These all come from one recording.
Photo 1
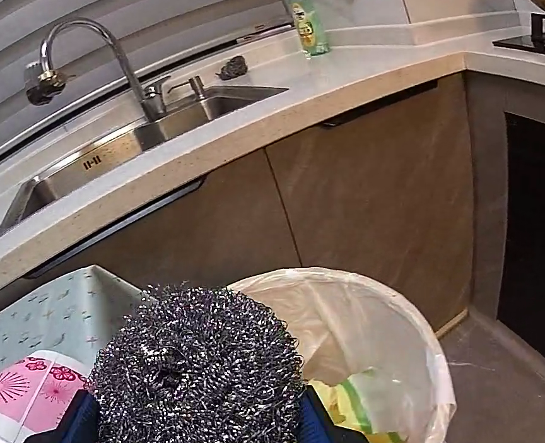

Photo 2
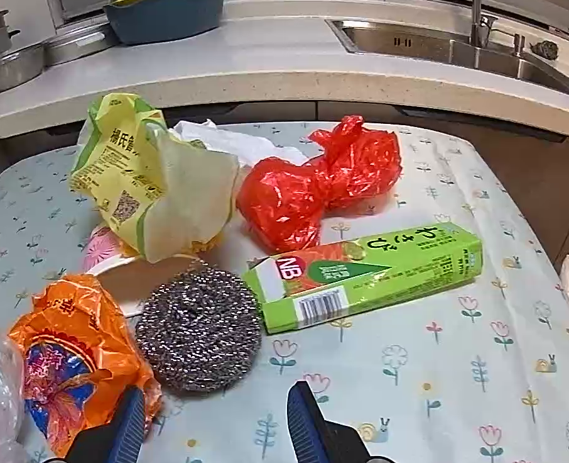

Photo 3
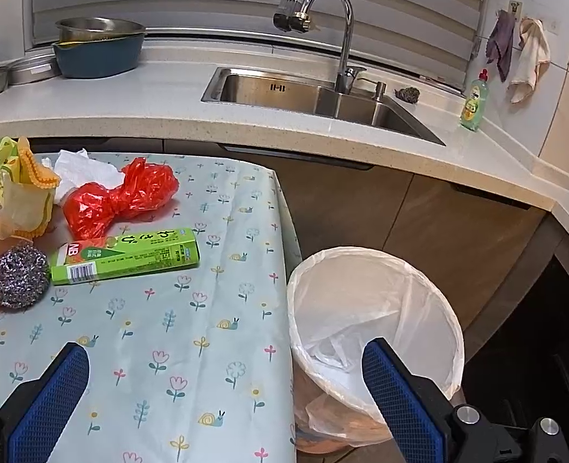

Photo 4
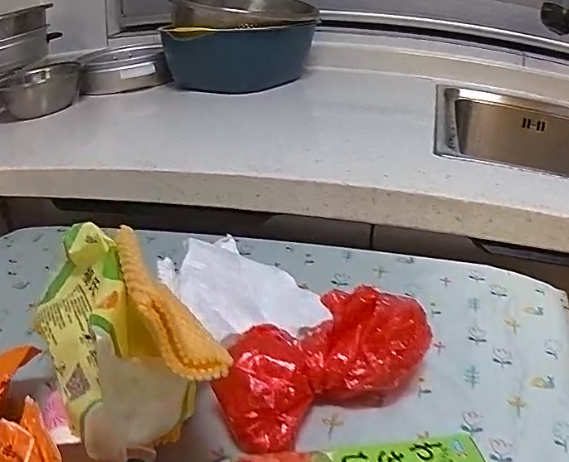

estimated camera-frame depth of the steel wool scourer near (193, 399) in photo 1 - 9 centimetres
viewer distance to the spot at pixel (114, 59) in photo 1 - 98 centimetres
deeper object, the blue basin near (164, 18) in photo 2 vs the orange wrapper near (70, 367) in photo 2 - the blue basin
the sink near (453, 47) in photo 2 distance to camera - 85 centimetres
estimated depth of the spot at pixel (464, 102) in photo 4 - 89 centimetres
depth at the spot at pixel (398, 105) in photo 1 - 68 centimetres
